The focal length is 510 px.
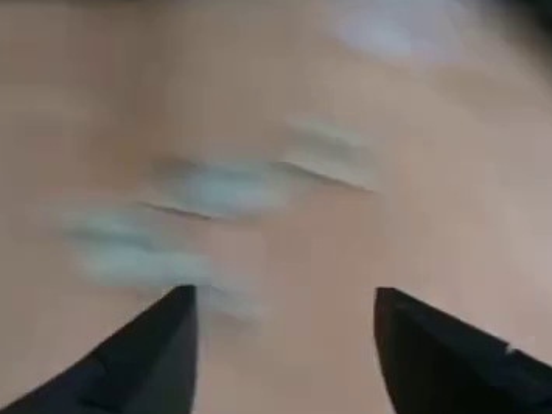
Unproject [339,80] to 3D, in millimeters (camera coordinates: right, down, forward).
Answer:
(54, -109, 439)

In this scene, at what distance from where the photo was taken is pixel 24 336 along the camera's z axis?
0.244 metres

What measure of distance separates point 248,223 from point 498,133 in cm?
21.5

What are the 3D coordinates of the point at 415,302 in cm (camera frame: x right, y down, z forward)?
(2.7, 1.8, 9.8)

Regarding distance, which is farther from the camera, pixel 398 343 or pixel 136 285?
pixel 136 285

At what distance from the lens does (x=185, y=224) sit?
12.04 inches

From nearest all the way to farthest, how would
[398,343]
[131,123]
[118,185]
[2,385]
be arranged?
[398,343]
[2,385]
[118,185]
[131,123]

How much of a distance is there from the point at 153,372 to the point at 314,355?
18.9 centimetres

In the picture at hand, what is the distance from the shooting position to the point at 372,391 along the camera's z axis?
237 millimetres

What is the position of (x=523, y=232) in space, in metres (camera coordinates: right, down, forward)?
(0.152, 0.016, 0.318)

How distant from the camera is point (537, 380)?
0.218ft

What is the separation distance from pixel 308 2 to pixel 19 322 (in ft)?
1.477

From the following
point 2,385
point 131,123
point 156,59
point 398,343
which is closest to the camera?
point 398,343

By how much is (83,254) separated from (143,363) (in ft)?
0.768

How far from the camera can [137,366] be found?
2.69 inches

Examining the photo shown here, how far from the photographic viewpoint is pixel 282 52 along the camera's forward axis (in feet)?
1.546

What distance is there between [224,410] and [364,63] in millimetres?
342

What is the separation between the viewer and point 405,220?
0.320 m

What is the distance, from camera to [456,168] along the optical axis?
1.180ft

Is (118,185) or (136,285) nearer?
(136,285)

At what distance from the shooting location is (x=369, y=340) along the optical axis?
0.842ft

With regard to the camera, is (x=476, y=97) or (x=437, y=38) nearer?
(x=476, y=97)

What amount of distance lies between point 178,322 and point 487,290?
0.792 ft
